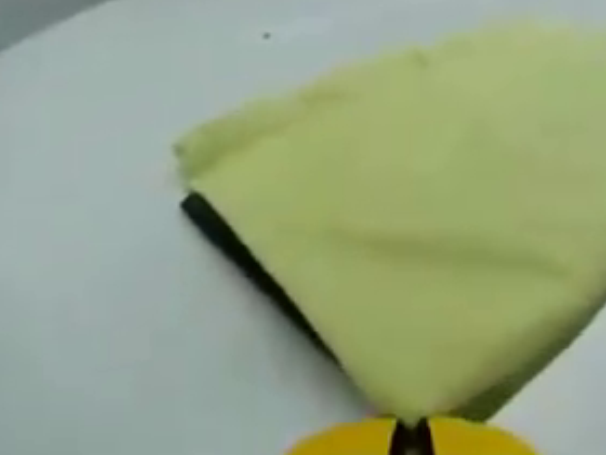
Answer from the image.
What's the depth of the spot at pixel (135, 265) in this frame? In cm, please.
21.2 centimeters
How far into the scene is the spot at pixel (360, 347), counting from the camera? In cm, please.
14.2 centimeters
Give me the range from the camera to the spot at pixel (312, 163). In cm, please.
22.9 centimeters
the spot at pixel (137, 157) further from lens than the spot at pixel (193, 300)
yes
